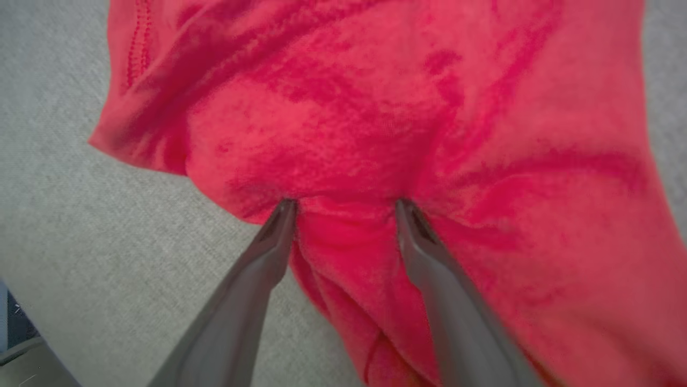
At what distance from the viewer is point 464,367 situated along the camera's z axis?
57mm
